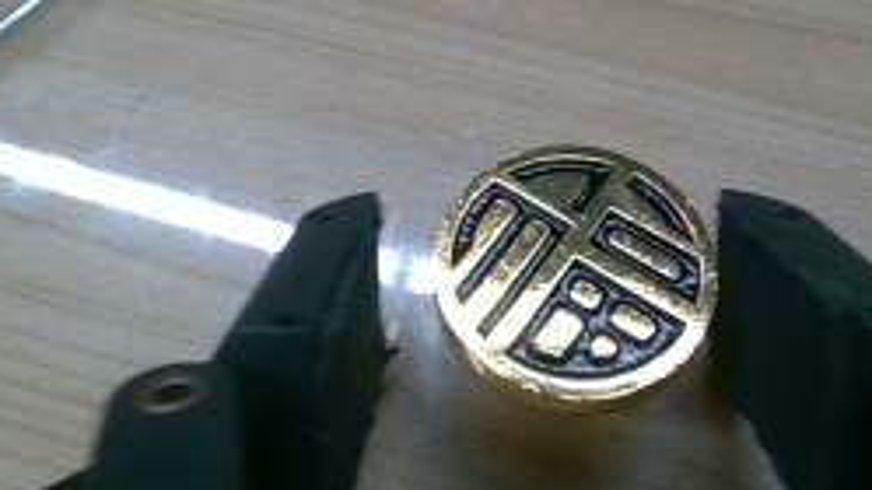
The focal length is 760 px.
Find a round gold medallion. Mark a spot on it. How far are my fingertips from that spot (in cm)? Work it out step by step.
Where the fingertips would meet: pixel (542, 240), depth ~ 11.2 cm
Round gold medallion: pixel (572, 239), depth ~ 8.4 cm
Forward = object depth - fingertip depth = 8.4 - 11.2 = -2.8 cm
Right of the fingertips ~ 0.1 cm
Down from the fingertips ~ -0.2 cm
Total distance = sqrt(forward**2 + right**2 + down**2) = sqrt((-2.8)**2 + 0.1**2 + (-0.2)**2) = 2.8 cm
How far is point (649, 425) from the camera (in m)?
0.107
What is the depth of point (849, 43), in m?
0.143
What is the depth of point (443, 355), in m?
0.113
